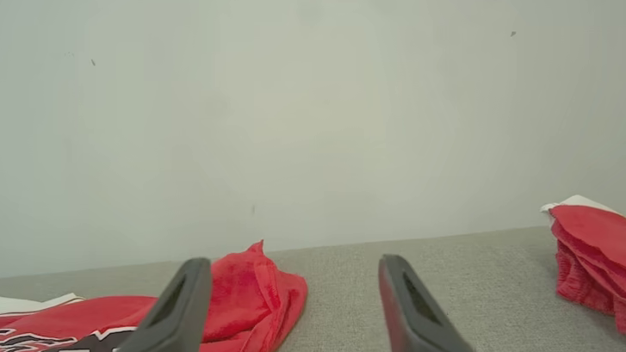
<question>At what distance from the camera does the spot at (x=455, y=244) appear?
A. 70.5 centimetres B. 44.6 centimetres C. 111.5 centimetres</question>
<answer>B</answer>
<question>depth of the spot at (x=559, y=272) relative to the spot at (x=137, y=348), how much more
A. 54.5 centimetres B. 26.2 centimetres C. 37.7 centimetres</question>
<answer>B</answer>
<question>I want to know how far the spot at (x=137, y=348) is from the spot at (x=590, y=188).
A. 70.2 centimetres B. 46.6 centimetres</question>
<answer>A</answer>
